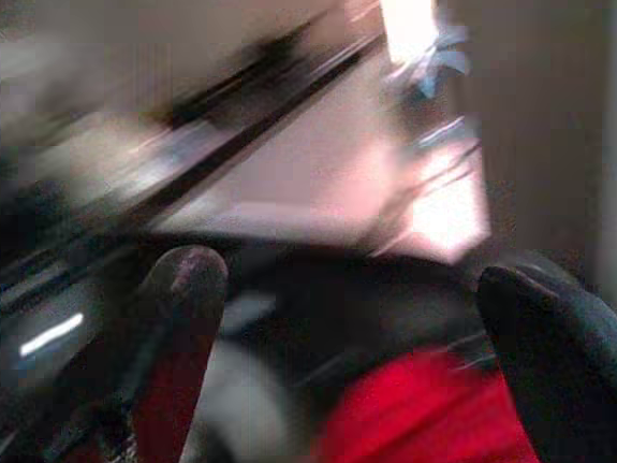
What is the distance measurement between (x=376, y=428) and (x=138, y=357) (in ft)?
0.70

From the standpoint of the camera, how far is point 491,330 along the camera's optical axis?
0.10 metres

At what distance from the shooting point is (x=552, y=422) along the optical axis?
7.4cm

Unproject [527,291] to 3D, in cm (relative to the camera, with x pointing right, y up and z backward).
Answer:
(4.3, -1.2, -8.4)

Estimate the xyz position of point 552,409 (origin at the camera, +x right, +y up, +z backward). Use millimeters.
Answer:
(42, -31, -74)

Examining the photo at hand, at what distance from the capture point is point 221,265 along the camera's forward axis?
0.10m

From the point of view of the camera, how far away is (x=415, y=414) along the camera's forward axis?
0.24 metres

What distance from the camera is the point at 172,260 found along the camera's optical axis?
9.0cm

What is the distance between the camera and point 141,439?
61mm

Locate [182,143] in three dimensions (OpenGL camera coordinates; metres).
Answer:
(-0.266, 0.187, -0.929)

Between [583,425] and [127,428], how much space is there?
0.07 meters

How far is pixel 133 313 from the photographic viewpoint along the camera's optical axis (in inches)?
2.84

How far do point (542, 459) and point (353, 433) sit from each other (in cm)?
19.4

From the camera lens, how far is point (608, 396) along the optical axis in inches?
2.38

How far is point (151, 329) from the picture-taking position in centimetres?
6.8

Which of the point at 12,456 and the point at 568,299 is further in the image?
the point at 568,299

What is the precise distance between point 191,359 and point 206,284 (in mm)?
16

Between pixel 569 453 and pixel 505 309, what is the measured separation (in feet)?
0.10

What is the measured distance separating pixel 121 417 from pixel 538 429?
0.233ft
